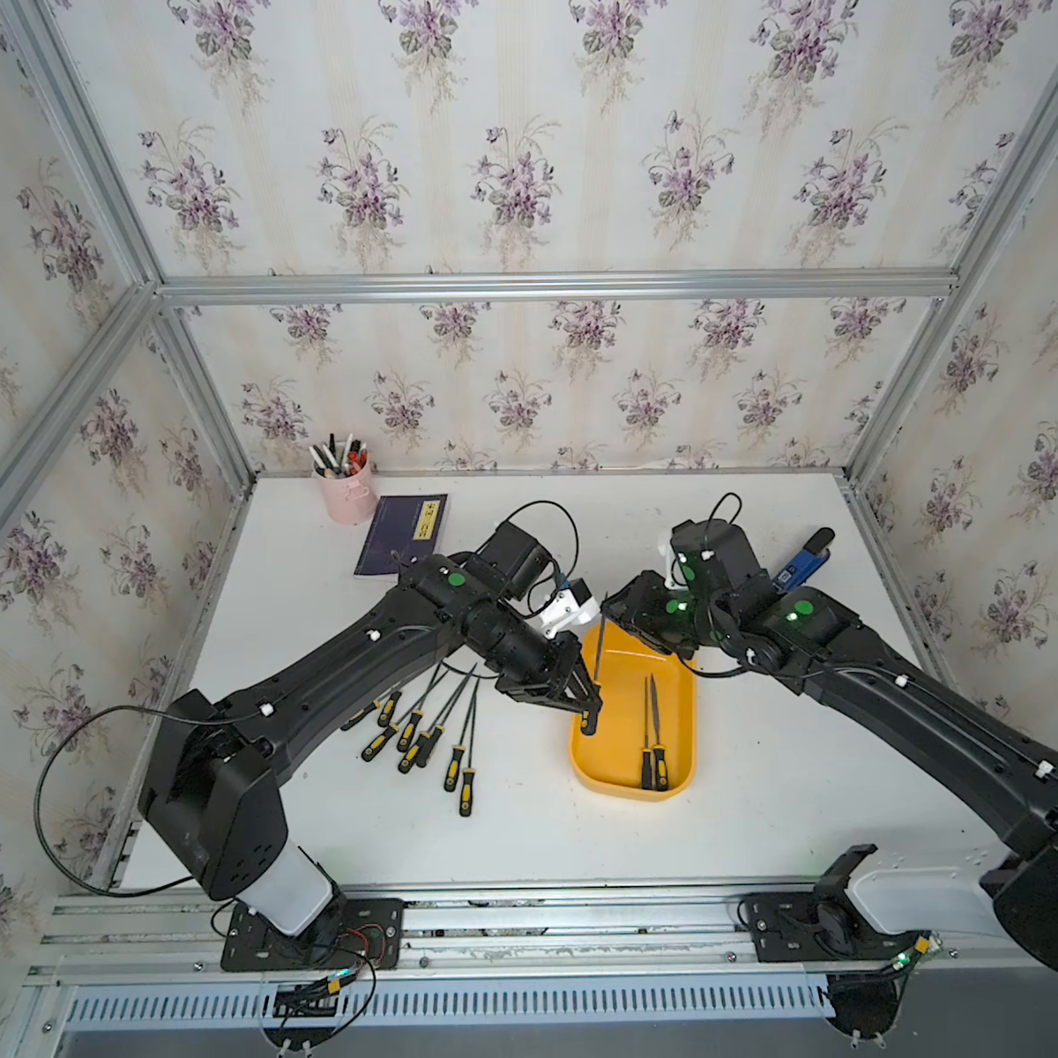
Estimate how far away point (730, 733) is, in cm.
89.5
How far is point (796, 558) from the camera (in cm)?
105.8
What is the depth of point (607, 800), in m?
0.848
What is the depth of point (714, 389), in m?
1.144
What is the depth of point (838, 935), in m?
0.663
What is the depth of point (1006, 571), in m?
0.917
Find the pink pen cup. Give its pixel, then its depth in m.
(346, 473), 1.056 m
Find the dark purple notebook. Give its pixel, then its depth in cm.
(422, 514), 114.4 cm
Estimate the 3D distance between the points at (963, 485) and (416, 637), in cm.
92.1
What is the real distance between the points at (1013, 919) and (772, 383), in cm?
87.7
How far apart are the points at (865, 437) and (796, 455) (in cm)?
12.3
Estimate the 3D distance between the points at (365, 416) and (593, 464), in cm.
44.2
